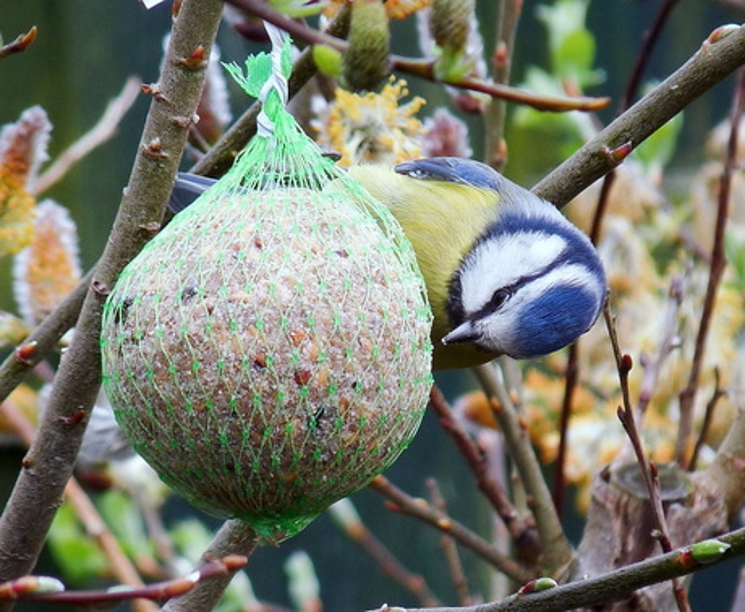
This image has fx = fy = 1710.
Figure out the length of the green mesh net at (272, 332). Report lengths in centimeters. Round it.

9

Please report the distance between the lens and the blue tit bird at (483, 258). Report lengths in centimeters. Round it.

40

The green mesh net at (272, 332) — how wide is it in reality in centimeters? Round it.

6

